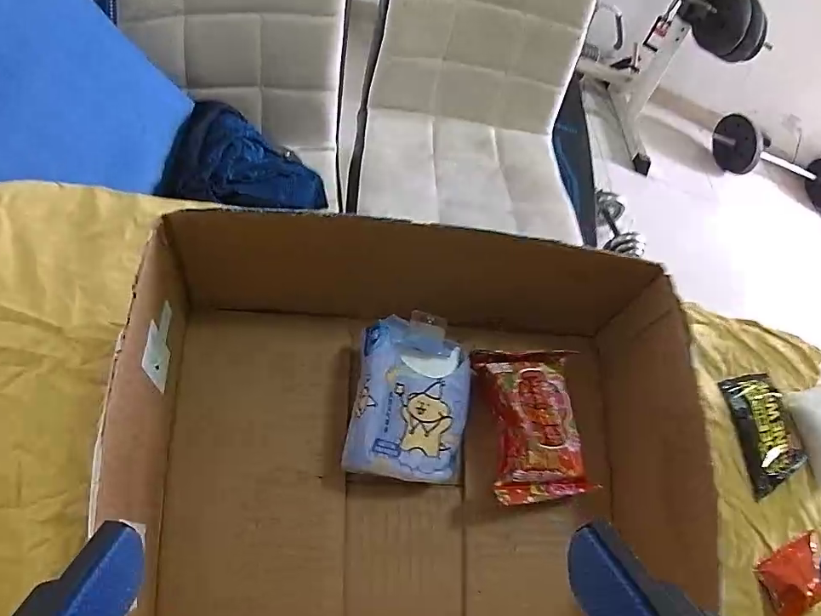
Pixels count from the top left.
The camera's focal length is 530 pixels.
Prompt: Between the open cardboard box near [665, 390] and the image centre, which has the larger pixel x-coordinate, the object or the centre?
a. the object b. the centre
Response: a

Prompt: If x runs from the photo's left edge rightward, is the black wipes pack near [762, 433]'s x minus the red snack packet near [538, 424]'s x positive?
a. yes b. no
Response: a

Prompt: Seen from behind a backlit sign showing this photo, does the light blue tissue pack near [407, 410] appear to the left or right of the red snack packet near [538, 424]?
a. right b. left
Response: a

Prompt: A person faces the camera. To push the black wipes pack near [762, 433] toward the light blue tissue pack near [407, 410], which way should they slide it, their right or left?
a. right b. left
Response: a

